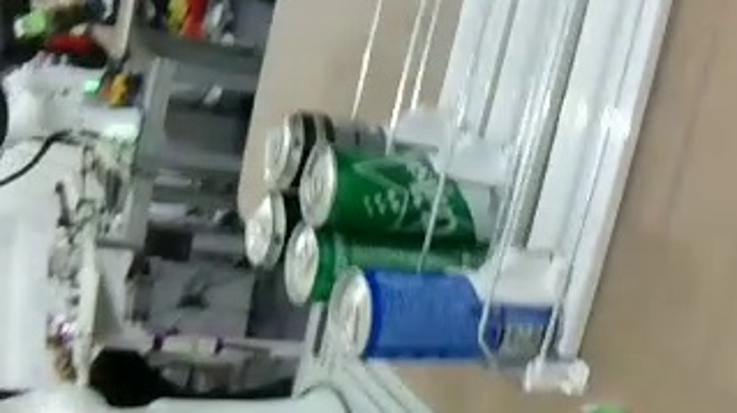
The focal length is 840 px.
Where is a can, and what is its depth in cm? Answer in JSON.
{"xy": [389, 314], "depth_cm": 44.9}
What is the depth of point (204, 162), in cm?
268.5
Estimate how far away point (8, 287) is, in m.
2.503
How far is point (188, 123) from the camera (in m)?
2.757
